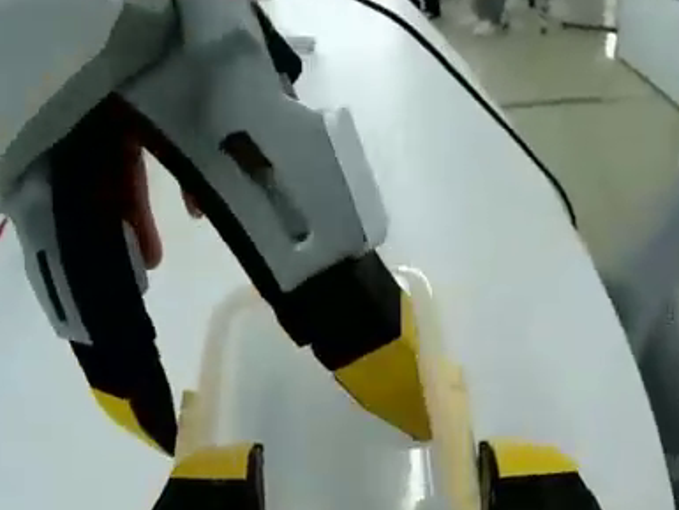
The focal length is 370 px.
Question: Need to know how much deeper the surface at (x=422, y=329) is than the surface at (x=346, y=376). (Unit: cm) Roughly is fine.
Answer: 13

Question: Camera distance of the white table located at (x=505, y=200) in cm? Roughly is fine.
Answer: 27

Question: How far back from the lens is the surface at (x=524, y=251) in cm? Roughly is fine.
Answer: 24

